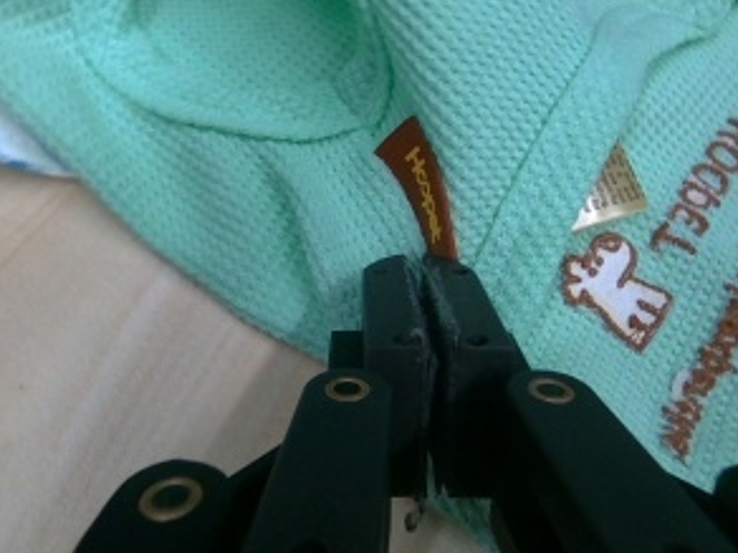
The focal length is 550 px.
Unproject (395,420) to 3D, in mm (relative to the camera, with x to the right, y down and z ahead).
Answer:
(4, 20, 75)

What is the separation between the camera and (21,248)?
11.5cm

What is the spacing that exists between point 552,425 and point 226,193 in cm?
6.6

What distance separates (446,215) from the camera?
0.298ft

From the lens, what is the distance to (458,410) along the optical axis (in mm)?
74

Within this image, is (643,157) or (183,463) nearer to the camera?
(183,463)

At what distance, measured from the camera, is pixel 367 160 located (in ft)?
0.325

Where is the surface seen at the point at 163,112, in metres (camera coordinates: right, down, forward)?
(-0.038, -0.030, 0.099)

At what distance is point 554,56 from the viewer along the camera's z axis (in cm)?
9.3

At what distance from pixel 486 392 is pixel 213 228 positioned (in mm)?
55

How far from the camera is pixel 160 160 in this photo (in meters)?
0.098

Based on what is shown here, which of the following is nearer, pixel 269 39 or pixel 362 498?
pixel 362 498

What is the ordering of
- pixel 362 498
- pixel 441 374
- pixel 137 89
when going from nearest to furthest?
pixel 362 498 → pixel 441 374 → pixel 137 89

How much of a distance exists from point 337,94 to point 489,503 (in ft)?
0.248

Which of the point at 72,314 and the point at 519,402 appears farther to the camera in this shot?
the point at 72,314

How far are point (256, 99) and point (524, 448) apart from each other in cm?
7.7

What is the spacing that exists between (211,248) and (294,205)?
0.017 m

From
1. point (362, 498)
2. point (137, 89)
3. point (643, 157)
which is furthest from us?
point (643, 157)

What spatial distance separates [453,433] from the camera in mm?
75

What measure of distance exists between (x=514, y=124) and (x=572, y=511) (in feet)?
0.197

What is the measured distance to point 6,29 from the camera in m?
0.094

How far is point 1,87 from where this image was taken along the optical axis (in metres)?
0.091

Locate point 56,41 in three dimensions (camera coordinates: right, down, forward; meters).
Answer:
(-0.056, -0.042, 0.097)
